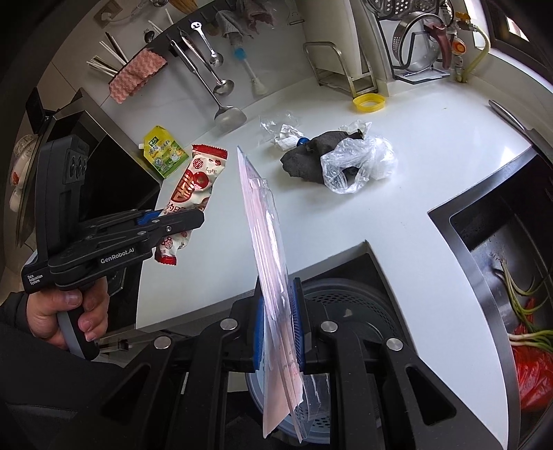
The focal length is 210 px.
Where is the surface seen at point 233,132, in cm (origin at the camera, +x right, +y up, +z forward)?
(-14.3, 33.3, 62.1)

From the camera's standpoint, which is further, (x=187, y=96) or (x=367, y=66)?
(x=187, y=96)

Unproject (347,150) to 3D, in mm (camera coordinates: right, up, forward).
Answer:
(97, 118, 268)

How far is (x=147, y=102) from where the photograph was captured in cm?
49.8

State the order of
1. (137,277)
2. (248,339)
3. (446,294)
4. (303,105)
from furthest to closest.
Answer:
(303,105) > (137,277) > (446,294) > (248,339)

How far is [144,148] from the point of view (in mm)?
601

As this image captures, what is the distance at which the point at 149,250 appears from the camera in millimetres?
141

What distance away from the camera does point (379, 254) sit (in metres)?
0.231

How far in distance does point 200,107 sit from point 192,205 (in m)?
0.575

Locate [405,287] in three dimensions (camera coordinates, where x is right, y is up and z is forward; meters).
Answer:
(0.140, -0.056, 0.197)

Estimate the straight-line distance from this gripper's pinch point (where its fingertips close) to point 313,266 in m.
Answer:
0.149

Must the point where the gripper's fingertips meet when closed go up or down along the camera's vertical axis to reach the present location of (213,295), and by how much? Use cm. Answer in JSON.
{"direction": "down", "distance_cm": 5.6}

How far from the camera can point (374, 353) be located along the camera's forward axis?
0.067m

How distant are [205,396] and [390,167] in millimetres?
324

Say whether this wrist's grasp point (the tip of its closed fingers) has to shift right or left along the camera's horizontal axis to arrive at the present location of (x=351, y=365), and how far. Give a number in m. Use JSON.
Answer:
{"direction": "right", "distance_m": 0.022}

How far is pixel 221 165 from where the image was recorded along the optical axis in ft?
0.601

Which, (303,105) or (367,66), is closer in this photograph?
(367,66)

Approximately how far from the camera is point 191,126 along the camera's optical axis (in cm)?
61.4

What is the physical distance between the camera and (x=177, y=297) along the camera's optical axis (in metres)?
0.344

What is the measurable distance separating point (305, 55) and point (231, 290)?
0.697m

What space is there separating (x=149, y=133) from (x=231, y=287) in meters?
0.642

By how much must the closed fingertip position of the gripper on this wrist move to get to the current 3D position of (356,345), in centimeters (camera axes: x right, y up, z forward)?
(2.7, -0.3, -6.4)

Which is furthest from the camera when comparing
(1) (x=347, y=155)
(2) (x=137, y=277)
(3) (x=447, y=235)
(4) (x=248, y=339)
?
(2) (x=137, y=277)

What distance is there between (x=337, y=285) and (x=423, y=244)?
0.452ft

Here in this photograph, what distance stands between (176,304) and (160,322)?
55mm

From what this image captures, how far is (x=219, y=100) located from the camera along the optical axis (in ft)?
1.849

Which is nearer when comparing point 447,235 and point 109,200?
point 447,235
